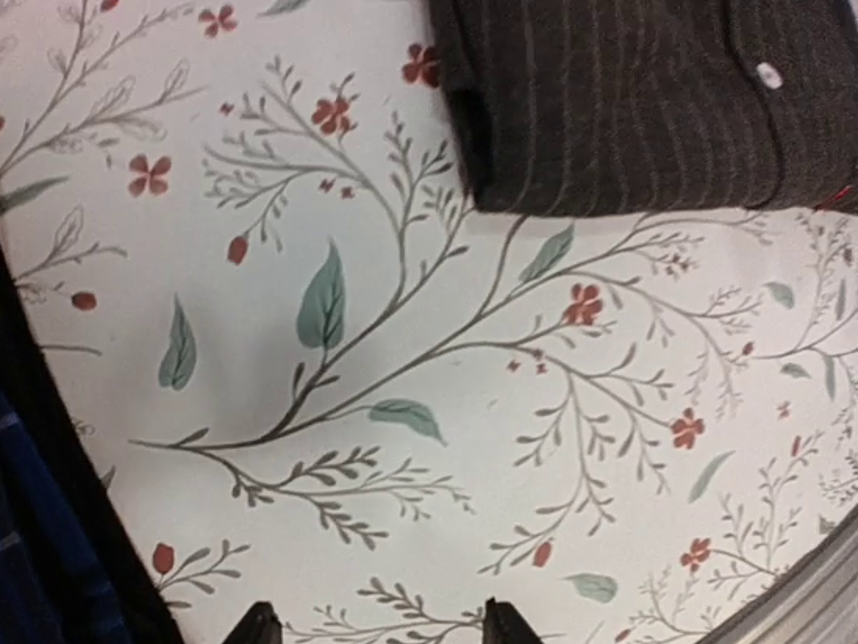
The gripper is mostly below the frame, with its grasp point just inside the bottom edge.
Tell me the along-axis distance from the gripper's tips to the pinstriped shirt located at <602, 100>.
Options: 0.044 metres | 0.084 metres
0.084 metres
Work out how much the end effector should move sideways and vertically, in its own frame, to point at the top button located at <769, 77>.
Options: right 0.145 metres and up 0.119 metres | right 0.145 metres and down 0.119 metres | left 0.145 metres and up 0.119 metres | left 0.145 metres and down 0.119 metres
right 0.145 metres and up 0.119 metres
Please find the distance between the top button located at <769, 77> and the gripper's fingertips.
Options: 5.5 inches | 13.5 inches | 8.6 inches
8.6 inches
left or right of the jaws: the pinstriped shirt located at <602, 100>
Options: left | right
right
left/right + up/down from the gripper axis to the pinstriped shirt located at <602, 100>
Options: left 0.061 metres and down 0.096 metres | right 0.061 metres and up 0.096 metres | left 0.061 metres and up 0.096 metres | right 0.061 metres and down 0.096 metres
right 0.061 metres and up 0.096 metres
